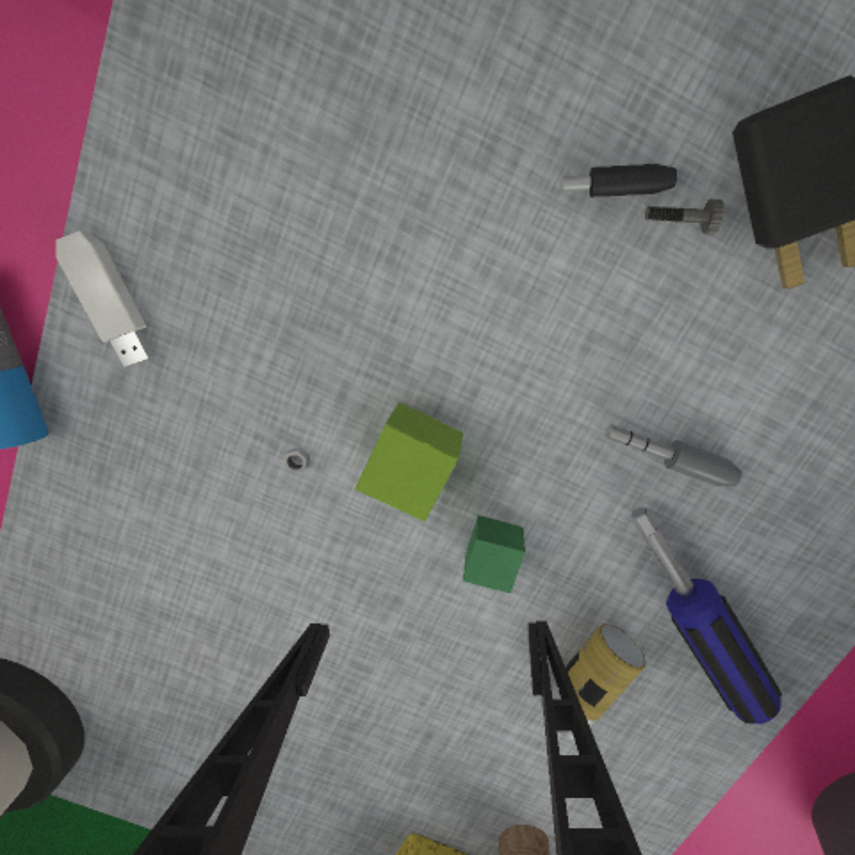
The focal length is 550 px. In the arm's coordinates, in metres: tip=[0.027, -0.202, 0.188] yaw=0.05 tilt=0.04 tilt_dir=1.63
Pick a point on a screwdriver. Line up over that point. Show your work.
Screwdriver: pixel (713, 635)
Where the gripper would land: (455, 474)
Error right in the picture: about 0.112 m
Error up in the picture: about -0.069 m
Picture right, in the arm's axes = (cos(yaw), sin(yaw)) = (cos(0.05), sin(0.05)) = (0.999, 0.050)
Picture up, in the arm's axes = (-sin(yaw), cos(yaw)) = (-0.050, 0.999)
Move = error right * picture right + error up * picture up = 0.112 * (0.999, 0.050) + (-0.069) * (-0.050, 0.999) = (0.115, -0.063) m
Goal = tip + move = (0.027, -0.202) + (0.115, -0.063) = (0.142, -0.265) m
Distance to move = sqrt(0.115^2 + (-0.063)^2) = 0.131 m
Lined up before the move (within 0.02 m)? 0.131 >= 0.02, so no
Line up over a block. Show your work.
Block: pixel (410, 462)
Where the gripper would land: (455, 474)
Error right in the picture: about -0.013 m
Error up in the picture: about 0.019 m
Picture right, in the arm's axes = (cos(yaw), sin(yaw)) = (cos(0.05), sin(0.05)) = (0.999, 0.050)
Picture up, in the arm's axes = (-sin(yaw), cos(yaw)) = (-0.050, 0.999)
Move = error right * picture right + error up * picture up = -0.013 * (0.999, 0.050) + 0.019 * (-0.050, 0.999) = (-0.014, 0.018) m
Goal = tip + move = (0.027, -0.202) + (-0.014, 0.018) = (0.013, -0.184) m
Distance to move = sqrt((-0.014)^2 + 0.018^2) = 0.023 m
Lined up before the move (within 0.02 m)? 0.023 >= 0.02, so no
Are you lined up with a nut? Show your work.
Nut: pixel (291, 464)
Where the gripper would land: (455, 474)
Error right in the picture: about -0.072 m
Error up in the picture: about 0.009 m
Picture right, in the arm's axes = (cos(yaw), sin(yaw)) = (cos(0.05), sin(0.05)) = (0.999, 0.050)
Picture up, in the arm's axes = (-sin(yaw), cos(yaw)) = (-0.050, 0.999)
Move = error right * picture right + error up * picture up = -0.072 * (0.999, 0.050) + 0.009 * (-0.050, 0.999) = (-0.072, 0.005) m
Goal = tip + move = (0.027, -0.202) + (-0.072, 0.005) = (-0.045, -0.197) m
Distance to move = sqrt((-0.072)^2 + 0.005^2) = 0.072 m
Lined up (within 0.02 m)? 0.072 >= 0.02, so no
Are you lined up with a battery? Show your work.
Battery: pixel (602, 672)
Where the gripper would land: (455, 474)
Error right in the picture: about 0.065 m
Error up in the picture: about -0.087 m
Picture right, in the arm's axes = (cos(yaw), sin(yaw)) = (cos(0.05), sin(0.05)) = (0.999, 0.050)
Picture up, in the arm's axes = (-sin(yaw), cos(yaw)) = (-0.050, 0.999)
Move = error right * picture right + error up * picture up = 0.065 * (0.999, 0.050) + (-0.087) * (-0.050, 0.999) = (0.069, -0.084) m
Goal = tip + move = (0.027, -0.202) + (0.069, -0.084) = (0.096, -0.286) m
Distance to move = sqrt(0.069^2 + (-0.084)^2) = 0.109 m
Lined up (within 0.02 m)? 0.109 >= 0.02, so no
